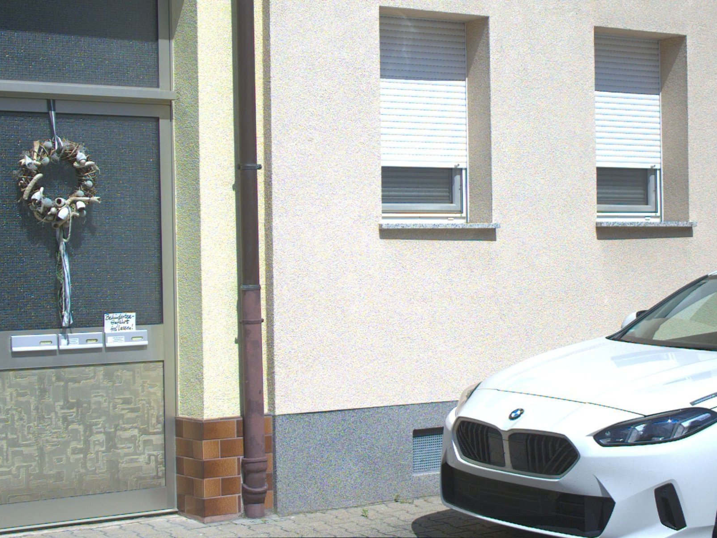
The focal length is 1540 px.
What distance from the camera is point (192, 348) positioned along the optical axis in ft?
28.3

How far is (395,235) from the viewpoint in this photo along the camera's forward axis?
8.96m

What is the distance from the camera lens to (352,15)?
8829 millimetres

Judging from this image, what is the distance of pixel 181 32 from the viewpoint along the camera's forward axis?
8.59 metres

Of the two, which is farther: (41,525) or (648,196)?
(648,196)

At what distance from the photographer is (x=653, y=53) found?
10.5m

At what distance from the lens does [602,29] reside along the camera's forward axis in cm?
992

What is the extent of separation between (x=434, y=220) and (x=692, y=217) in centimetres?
206

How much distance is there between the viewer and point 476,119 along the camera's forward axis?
9663 millimetres

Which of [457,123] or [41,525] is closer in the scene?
[41,525]

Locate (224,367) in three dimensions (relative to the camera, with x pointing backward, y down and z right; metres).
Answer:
(-8.46, 0.54, -0.74)

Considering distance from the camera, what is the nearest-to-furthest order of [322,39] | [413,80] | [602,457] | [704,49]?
[602,457] < [322,39] < [413,80] < [704,49]

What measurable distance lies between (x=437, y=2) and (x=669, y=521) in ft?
12.1

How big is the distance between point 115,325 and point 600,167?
11.1 feet

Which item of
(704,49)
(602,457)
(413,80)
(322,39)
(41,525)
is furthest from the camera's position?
(704,49)

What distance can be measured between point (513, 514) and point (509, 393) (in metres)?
0.79

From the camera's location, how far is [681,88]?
10.5 meters

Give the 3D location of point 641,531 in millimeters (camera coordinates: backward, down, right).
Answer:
(-6861, 1163, 1264)

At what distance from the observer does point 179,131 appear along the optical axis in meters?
8.62

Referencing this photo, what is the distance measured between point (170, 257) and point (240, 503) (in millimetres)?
1410

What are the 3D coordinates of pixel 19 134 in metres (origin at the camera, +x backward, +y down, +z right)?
(-7.99, -0.69, -1.77)

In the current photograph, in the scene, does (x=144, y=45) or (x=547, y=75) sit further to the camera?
(x=547, y=75)

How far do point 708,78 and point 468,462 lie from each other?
4.05 meters
